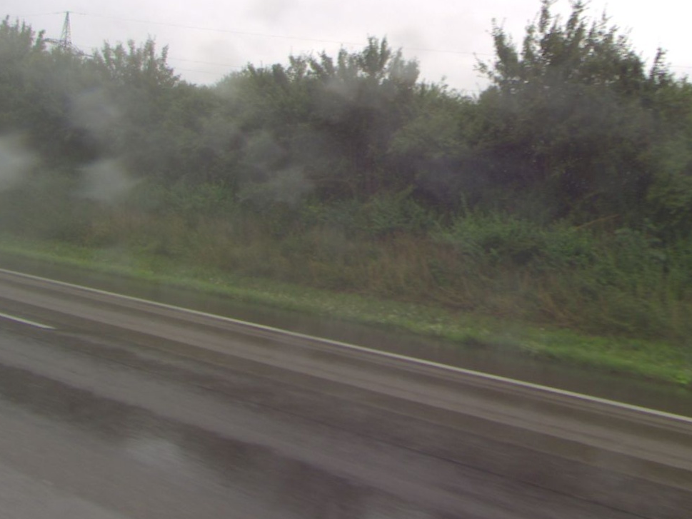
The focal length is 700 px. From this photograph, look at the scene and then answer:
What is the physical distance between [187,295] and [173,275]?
1.12 m

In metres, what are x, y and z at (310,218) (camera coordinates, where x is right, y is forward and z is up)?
(-1.12, 23.24, 1.29)

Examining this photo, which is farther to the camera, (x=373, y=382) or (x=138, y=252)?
(x=138, y=252)

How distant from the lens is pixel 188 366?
805cm

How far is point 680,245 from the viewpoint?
17004mm

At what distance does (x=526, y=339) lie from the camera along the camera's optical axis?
14.2 metres

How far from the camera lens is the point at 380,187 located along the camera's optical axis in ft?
80.7

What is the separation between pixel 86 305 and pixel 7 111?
30.3 meters

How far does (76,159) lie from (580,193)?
24024 millimetres

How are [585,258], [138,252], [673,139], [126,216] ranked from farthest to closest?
[126,216] > [138,252] > [673,139] > [585,258]

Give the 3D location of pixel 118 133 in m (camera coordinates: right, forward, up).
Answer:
(-9.37, 30.33, 5.07)

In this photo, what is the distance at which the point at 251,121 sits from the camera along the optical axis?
89.9ft

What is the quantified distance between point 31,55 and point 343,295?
29174 millimetres

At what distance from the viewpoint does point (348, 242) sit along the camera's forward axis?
22140 mm

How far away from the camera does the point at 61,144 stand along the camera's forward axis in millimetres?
34539

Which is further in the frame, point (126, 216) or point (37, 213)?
point (37, 213)

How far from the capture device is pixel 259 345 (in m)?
10.3

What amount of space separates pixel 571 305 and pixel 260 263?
9.80 metres

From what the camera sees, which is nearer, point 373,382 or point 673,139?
point 373,382

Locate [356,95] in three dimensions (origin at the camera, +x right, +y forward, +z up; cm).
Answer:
(39, 2454, 548)

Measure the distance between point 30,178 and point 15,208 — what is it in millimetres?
3256

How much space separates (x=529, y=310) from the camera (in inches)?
670

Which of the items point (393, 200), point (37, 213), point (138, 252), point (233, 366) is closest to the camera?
point (233, 366)
